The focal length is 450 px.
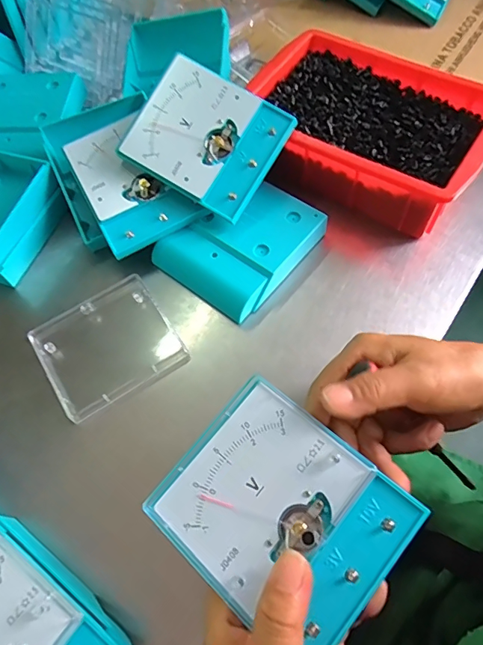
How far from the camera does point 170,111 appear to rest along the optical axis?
35.8cm

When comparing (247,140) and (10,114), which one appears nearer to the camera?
(247,140)

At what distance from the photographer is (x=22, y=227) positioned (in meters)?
0.370

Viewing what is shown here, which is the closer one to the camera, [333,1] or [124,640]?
[124,640]

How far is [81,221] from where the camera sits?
15.50 inches

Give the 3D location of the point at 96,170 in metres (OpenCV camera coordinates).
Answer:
(-0.121, -0.126, 0.372)

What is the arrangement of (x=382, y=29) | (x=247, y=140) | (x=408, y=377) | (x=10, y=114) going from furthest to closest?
1. (x=382, y=29)
2. (x=10, y=114)
3. (x=247, y=140)
4. (x=408, y=377)

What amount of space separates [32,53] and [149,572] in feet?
1.739

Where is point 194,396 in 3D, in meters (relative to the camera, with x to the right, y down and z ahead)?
(-0.035, 0.055, 0.334)

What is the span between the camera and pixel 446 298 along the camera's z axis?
0.357m

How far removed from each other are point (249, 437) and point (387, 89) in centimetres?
33.8

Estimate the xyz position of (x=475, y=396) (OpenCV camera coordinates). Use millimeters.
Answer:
(131, 41, 251)

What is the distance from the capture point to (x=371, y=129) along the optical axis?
1.307 feet

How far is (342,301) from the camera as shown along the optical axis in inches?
14.02

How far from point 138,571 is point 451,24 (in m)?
0.606

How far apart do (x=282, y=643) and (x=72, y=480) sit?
17.7 centimetres

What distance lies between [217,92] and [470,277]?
25.4 cm

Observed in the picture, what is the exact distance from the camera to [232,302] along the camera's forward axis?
0.352 meters

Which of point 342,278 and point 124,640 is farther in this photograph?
point 342,278

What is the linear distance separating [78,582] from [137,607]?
1.58 inches

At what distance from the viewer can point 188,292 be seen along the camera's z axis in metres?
0.371

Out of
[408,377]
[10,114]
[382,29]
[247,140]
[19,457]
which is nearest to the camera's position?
[408,377]

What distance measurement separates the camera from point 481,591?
0.315 meters
